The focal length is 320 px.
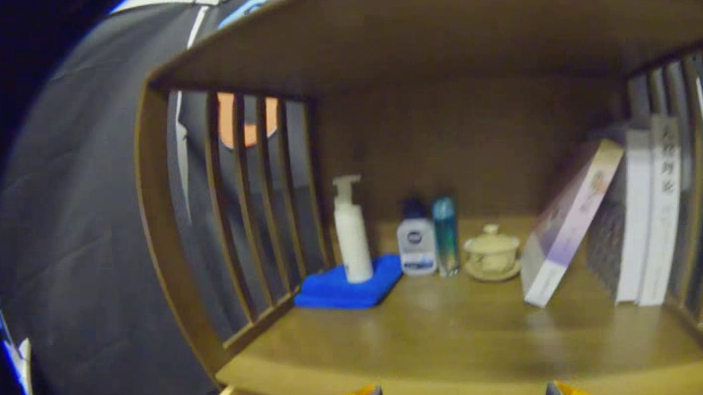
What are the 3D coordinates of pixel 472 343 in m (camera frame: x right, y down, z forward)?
(0.116, 0.168, 0.272)

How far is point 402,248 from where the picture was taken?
50.6cm

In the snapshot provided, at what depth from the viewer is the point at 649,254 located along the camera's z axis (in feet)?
0.760

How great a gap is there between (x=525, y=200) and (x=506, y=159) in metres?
0.082

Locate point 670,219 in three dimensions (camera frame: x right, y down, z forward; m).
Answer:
(0.335, 0.005, 0.214)

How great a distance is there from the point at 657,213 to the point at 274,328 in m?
0.503

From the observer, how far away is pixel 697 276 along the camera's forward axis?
166 mm

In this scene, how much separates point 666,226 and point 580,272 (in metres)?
0.197

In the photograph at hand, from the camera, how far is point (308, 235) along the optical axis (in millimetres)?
560

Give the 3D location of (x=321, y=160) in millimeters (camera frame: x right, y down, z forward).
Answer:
(-59, -79, 585)

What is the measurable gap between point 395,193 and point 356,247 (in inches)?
4.85

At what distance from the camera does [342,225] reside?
0.495 m

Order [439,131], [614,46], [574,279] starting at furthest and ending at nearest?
[439,131]
[574,279]
[614,46]

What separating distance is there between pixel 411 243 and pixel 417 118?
0.235 metres

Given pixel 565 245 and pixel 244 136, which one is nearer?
pixel 565 245

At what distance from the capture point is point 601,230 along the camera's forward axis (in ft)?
1.088

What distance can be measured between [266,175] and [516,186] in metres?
0.383

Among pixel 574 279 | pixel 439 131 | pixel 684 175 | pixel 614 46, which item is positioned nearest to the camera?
pixel 684 175

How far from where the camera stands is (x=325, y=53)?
34.5 centimetres

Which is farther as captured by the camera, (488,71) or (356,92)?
(356,92)

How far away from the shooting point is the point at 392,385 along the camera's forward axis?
23.1cm

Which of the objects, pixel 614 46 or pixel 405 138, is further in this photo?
pixel 405 138

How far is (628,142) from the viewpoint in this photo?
24.1cm
